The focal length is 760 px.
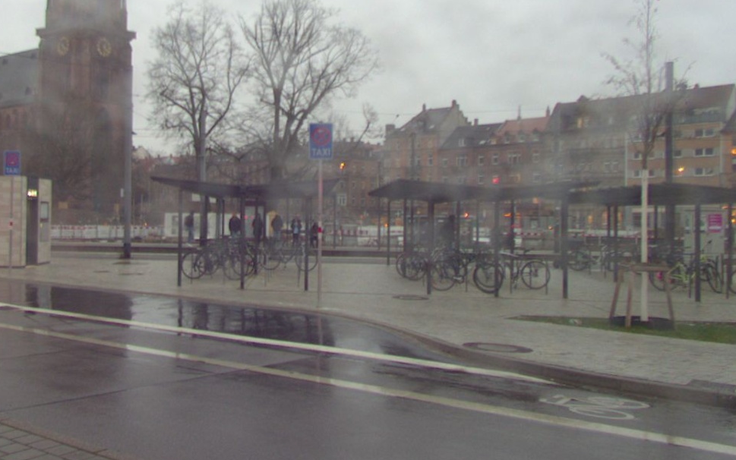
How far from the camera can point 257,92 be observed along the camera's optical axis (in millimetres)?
66503

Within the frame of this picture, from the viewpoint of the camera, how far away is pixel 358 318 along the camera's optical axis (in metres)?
12.3

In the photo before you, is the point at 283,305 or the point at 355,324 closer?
the point at 355,324

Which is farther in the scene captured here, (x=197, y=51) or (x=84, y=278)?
(x=197, y=51)

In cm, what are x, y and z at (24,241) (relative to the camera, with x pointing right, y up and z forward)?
(-1053, -39, 2195)

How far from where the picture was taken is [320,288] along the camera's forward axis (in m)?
18.7

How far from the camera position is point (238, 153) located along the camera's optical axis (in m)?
59.6

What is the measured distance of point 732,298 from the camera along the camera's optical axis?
62.8 feet

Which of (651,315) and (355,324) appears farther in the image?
(651,315)

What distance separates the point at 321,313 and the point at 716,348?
18.2 feet

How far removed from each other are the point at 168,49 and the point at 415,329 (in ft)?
182

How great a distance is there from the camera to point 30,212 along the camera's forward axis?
22937 millimetres

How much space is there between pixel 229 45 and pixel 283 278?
4814cm

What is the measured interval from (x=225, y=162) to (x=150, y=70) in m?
10.7

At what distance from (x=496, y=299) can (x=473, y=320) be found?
183 inches

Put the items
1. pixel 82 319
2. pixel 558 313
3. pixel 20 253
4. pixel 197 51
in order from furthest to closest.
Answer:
pixel 197 51 → pixel 20 253 → pixel 558 313 → pixel 82 319

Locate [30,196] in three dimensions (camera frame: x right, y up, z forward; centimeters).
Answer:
(-878, 82, 1857)

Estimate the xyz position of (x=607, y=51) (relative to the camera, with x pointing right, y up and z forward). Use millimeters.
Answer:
(3935, 2950, 13667)

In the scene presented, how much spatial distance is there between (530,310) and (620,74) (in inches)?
186

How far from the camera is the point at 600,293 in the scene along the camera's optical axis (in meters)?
19.6

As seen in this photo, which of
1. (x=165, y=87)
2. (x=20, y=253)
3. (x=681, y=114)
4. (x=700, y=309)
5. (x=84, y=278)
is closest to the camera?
(x=681, y=114)

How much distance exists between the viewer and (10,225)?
2158 centimetres

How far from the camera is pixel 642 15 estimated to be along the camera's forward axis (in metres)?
13.4
